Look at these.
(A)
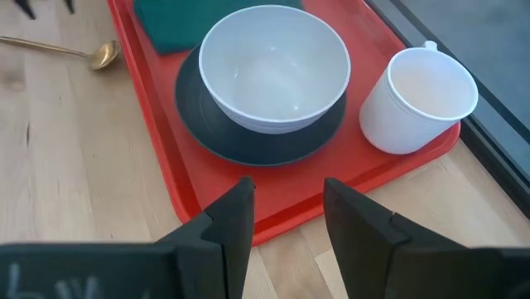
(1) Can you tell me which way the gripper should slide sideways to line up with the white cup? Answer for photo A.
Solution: right
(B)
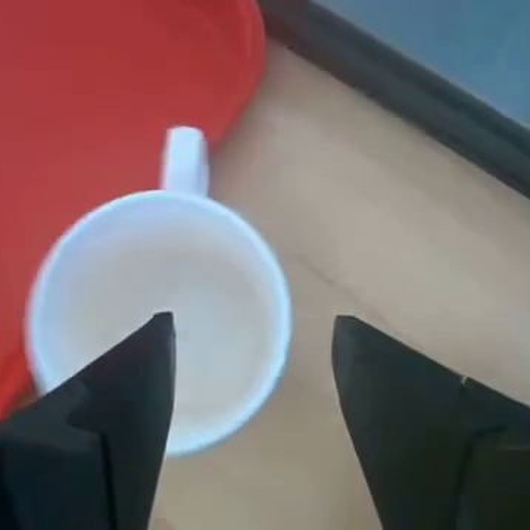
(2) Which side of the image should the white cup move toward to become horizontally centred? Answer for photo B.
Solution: right
